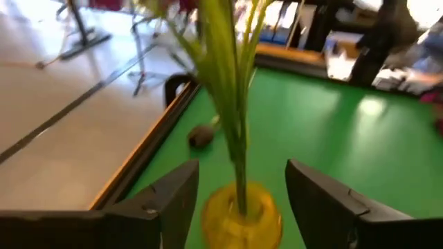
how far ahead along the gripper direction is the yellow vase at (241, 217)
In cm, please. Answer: 5.3 cm
